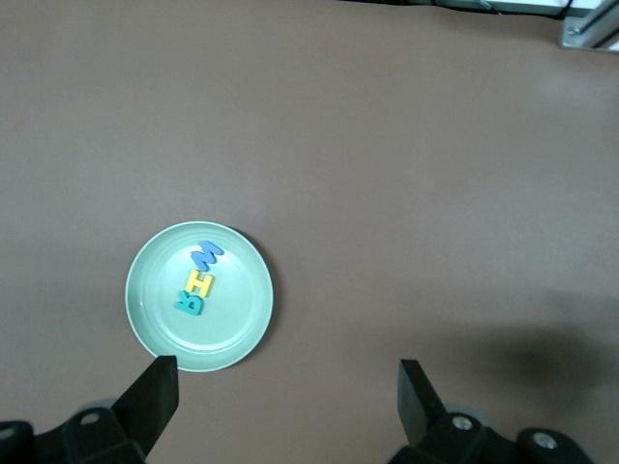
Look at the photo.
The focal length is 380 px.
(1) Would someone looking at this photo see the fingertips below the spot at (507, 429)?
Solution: No
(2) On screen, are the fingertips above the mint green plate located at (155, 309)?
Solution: No
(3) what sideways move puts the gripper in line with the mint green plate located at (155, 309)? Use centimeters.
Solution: Left by 20.7 cm
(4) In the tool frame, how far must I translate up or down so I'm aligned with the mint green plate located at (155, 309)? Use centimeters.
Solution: Down by 7.0 cm
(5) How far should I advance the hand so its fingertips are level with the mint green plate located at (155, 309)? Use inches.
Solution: 13.6 in
